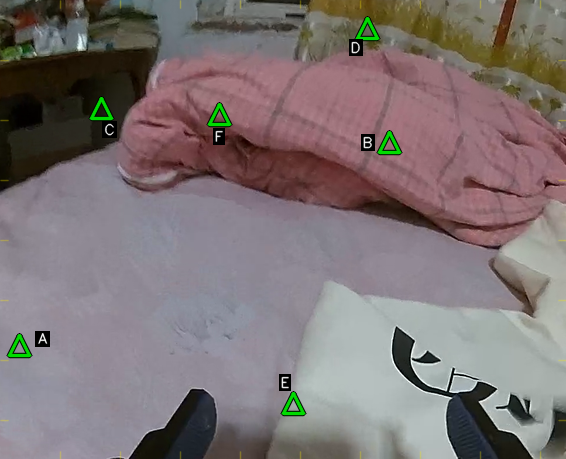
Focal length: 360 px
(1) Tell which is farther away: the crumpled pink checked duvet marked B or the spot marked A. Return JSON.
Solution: {"value": "crumpled pink checked duvet marked B"}
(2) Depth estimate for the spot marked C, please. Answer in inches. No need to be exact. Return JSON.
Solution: {"value_in": 47}
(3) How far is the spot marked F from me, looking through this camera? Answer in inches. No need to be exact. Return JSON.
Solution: {"value_in": 16}
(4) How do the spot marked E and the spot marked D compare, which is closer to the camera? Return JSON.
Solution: {"value": "spot marked E"}
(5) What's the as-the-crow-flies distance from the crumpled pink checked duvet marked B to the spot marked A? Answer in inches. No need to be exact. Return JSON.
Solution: {"value_in": 16}
